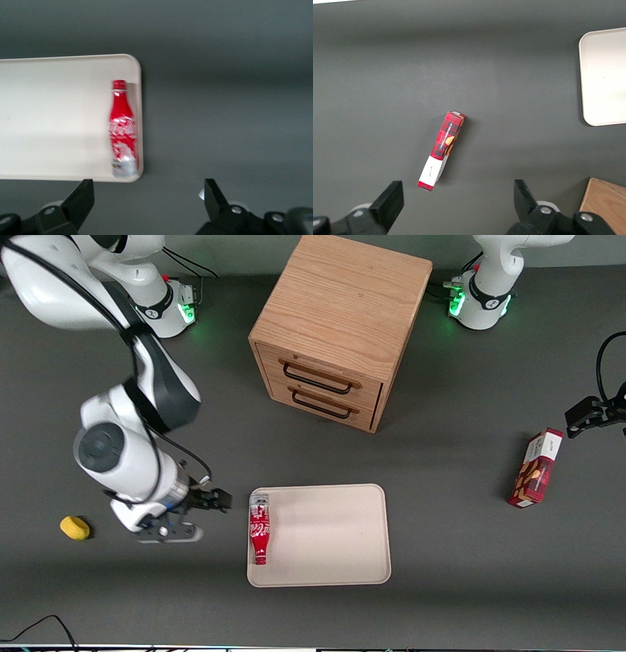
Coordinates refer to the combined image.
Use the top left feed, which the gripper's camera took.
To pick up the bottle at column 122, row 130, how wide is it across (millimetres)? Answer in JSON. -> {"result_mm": 53}
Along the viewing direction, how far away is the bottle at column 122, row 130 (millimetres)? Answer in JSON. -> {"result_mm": 360}
